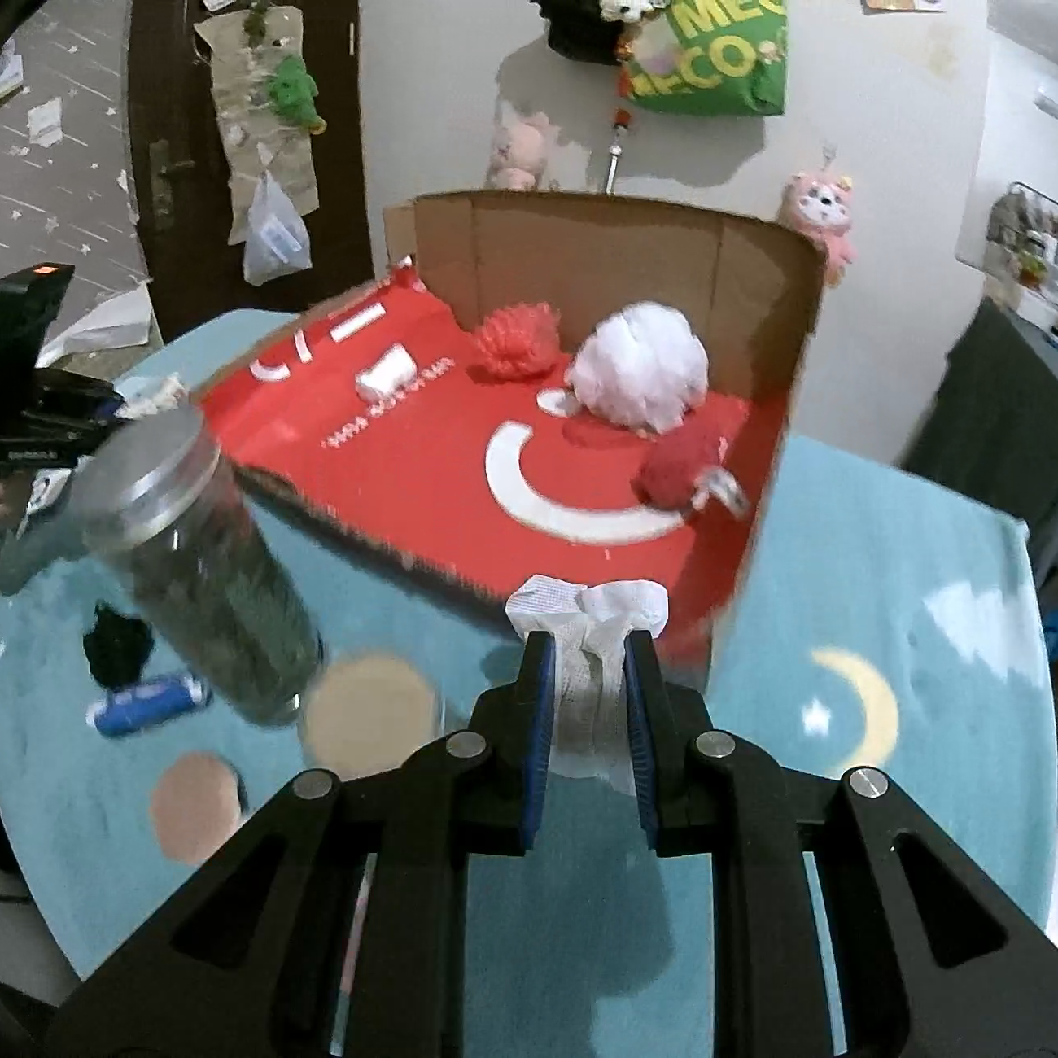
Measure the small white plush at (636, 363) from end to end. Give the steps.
True size: about 7.9 cm
Edges: (599, 324), (683, 412)
Apparent size = sqrt((683 - 599)^2 + (412 - 324)^2) = 122 px
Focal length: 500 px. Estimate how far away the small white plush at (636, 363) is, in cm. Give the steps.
Depth = focal length * true size / apparent size = 500 * 7.9 / 122 = 32.4 cm
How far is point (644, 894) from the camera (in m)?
0.137
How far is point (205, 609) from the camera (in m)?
0.125
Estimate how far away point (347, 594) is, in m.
0.227
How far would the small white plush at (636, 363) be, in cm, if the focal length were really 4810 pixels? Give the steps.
Depth = focal length * true size / apparent size = 4810 * 7.9 / 122 = 311.5 cm
